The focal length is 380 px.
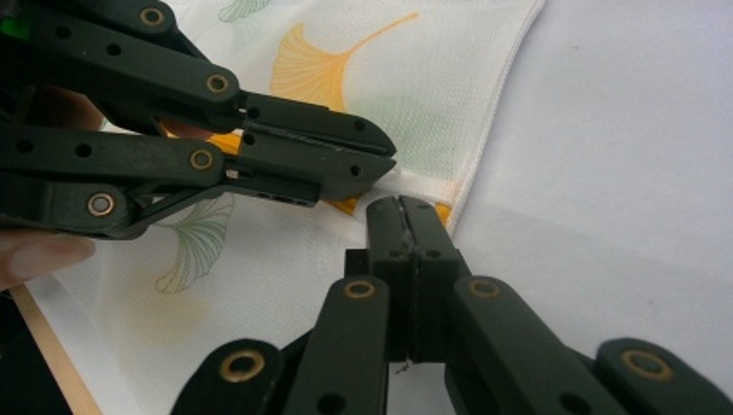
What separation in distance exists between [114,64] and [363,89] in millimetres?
76

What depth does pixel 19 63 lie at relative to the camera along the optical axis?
0.077 meters

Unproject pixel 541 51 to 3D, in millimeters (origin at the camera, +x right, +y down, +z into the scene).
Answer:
(50, -45, 107)

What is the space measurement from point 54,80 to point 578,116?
125mm

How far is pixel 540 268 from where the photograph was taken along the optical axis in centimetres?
9.0

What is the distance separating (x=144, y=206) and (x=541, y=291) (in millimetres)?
93

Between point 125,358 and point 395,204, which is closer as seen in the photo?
point 395,204

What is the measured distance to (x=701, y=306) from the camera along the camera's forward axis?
75mm

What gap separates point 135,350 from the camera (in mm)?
150

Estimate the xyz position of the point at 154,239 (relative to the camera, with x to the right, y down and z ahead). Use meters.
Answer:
(-0.092, 0.014, 0.163)

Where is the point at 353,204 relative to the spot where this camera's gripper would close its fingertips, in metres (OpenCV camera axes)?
(-0.013, -0.007, 0.006)

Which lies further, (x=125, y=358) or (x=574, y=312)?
(x=125, y=358)

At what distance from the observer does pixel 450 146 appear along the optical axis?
109 millimetres

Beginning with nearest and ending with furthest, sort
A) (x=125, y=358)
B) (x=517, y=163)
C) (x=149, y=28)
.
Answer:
(x=149, y=28)
(x=517, y=163)
(x=125, y=358)

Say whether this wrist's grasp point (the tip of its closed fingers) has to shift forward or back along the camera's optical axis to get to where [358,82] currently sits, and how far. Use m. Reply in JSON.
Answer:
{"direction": "forward", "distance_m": 0.021}

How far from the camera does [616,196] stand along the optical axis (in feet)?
0.288

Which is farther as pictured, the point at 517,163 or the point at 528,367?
the point at 517,163

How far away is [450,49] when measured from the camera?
0.396 ft

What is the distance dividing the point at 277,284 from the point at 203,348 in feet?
0.125

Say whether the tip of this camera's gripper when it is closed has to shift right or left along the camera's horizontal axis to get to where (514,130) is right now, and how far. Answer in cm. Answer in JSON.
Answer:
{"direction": "right", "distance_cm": 3.2}

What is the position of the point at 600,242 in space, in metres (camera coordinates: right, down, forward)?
(0.054, 0.008, 0.086)

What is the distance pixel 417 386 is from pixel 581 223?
0.185 feet

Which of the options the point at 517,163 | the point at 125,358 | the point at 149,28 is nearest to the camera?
the point at 149,28

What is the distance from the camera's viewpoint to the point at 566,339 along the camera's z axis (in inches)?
3.29

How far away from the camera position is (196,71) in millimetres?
82

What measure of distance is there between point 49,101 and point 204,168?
47 mm

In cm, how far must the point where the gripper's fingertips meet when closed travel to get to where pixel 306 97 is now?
6.5
